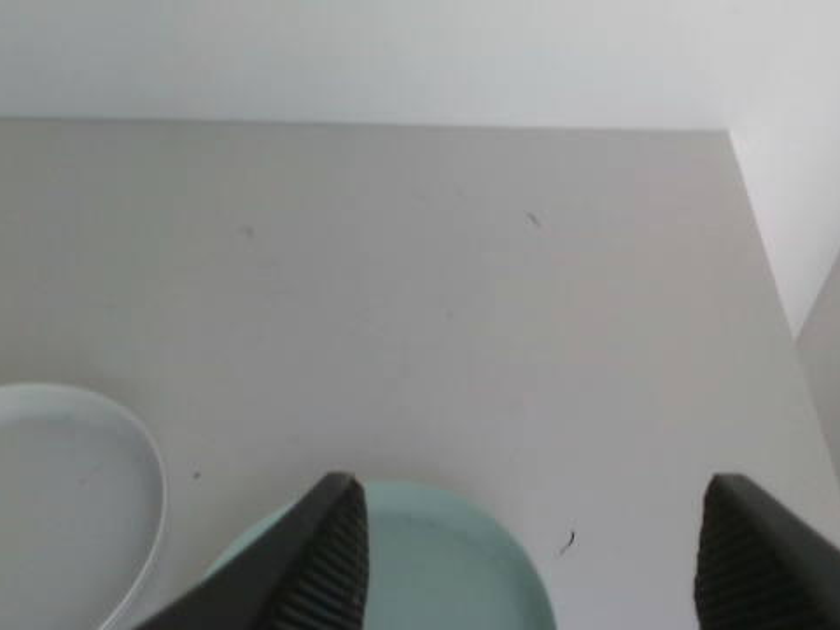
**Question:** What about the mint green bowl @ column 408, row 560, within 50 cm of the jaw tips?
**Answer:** yes

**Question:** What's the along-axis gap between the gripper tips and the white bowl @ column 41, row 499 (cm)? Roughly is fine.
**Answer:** 28 cm

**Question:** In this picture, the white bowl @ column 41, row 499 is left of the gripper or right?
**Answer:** left

